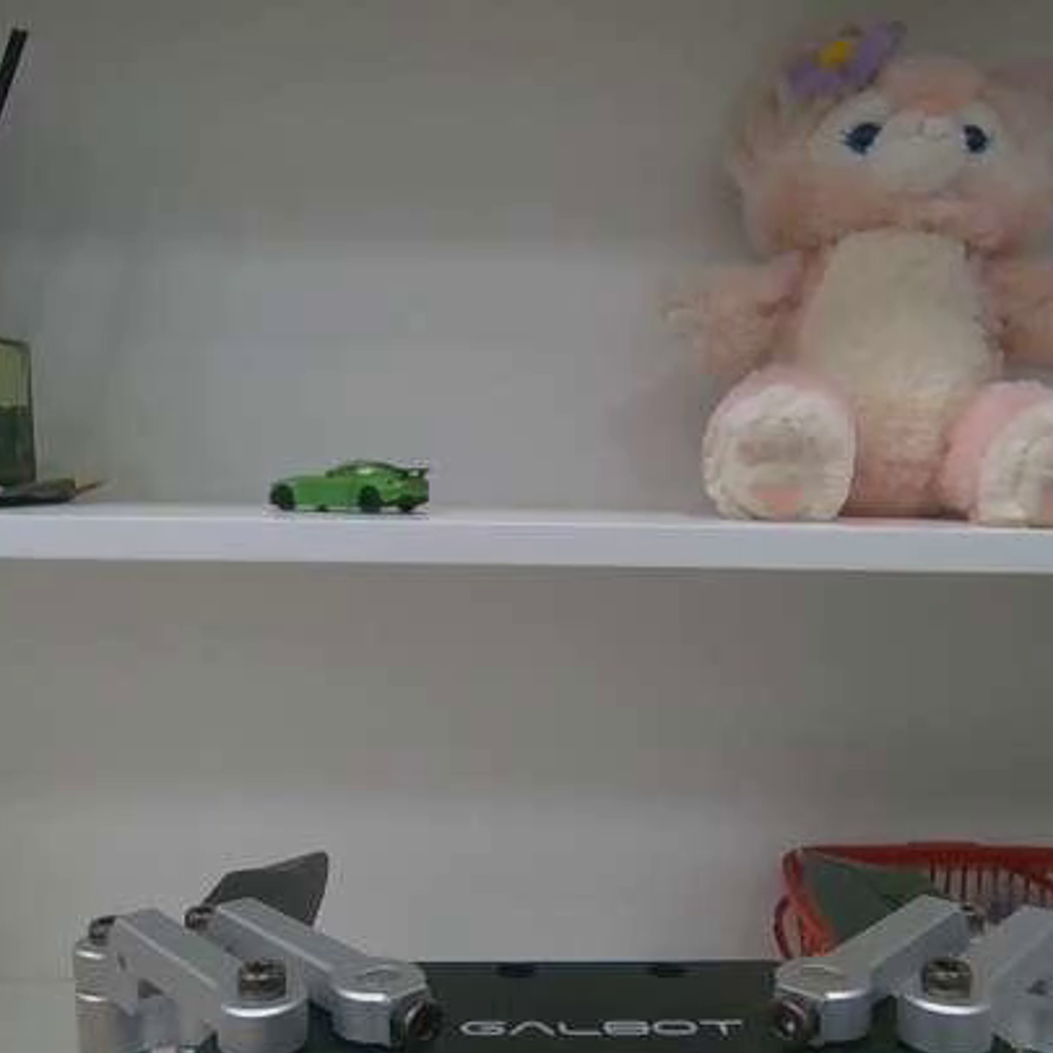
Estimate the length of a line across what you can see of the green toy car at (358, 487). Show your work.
Actual size: about 7.7 cm
Opposite edges: (274, 487), (427, 487)
Apparent size = 427 - 274 = 153 px
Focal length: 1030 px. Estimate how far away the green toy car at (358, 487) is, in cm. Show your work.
Distance = focal length * actual size / apparent size = 1030 * 7.7 / 153 = 51.8 cm
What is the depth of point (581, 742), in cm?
69.4
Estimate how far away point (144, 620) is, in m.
0.68
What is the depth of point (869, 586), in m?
0.68
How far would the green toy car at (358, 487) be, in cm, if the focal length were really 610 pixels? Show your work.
Distance = focal length * actual size / apparent size = 610 * 7.7 / 153 = 30.7 cm
